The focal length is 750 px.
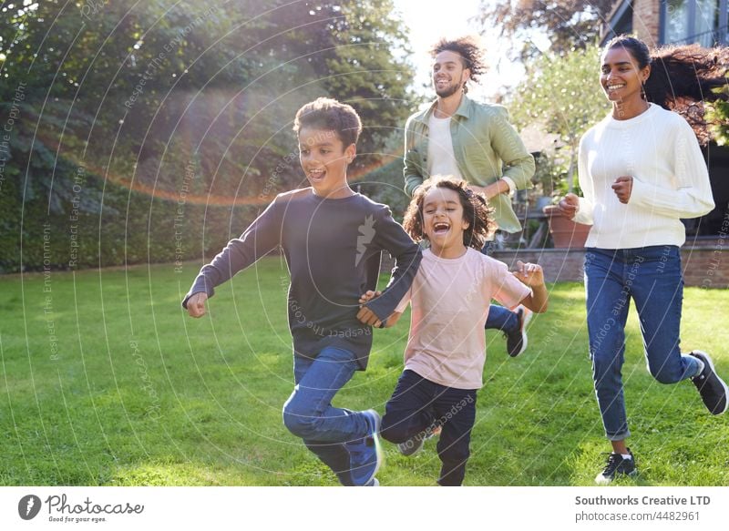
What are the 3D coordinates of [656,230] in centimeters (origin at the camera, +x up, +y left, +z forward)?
(18, -152, 392)

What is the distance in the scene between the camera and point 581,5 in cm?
1027

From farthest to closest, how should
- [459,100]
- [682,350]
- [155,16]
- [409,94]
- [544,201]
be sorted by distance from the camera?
1. [544,201]
2. [155,16]
3. [409,94]
4. [682,350]
5. [459,100]

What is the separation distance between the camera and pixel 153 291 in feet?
34.7

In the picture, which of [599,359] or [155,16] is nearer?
[599,359]

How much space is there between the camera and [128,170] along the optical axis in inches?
460

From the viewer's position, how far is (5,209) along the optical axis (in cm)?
1100

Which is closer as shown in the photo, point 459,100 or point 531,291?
point 531,291

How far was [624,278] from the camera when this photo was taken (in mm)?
3973

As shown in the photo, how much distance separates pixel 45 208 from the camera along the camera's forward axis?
11.4m

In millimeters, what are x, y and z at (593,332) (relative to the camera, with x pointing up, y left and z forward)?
(-358, -1215, 3984)

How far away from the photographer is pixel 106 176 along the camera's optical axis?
35.4 ft

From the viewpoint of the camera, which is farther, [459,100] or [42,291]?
[42,291]

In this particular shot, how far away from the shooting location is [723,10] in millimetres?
11359

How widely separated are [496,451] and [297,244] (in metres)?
1.85

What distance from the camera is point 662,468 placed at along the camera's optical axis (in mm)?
4137

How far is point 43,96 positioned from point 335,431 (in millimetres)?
8841

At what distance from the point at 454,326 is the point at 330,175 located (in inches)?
38.9

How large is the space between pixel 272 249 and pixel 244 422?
5.32ft

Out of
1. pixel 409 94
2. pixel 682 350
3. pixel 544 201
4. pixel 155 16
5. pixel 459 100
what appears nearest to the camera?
pixel 459 100

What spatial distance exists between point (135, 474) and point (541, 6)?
16.0 feet

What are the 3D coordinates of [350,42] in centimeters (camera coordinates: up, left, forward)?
(225, 14, 757)

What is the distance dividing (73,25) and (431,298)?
7.45 meters
